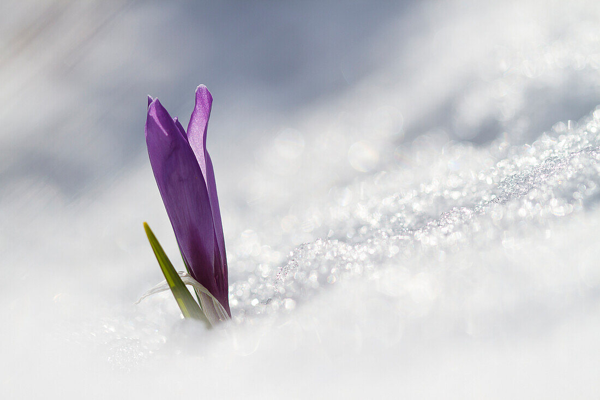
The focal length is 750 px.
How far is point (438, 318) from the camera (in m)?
0.132
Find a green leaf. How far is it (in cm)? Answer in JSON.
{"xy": [175, 281], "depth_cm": 13.1}
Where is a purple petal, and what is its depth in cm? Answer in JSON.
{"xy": [207, 167], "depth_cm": 13.7}
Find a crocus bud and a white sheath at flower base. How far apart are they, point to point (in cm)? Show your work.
Crocus bud: pixel (192, 196), depth ~ 13.3 cm
White sheath at flower base: pixel (203, 294), depth ~ 14.0 cm
Gap in the image plane ~ 1.8 cm
Depth gap = 14.0 - 13.3 = 0.7 cm
Straight-line distance = sqrt(gap in the image plane**2 + depth gap**2) = sqrt(1.8**2 + 0.7**2) = 1.9 cm
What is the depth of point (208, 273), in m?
0.140
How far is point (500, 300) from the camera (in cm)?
13.1
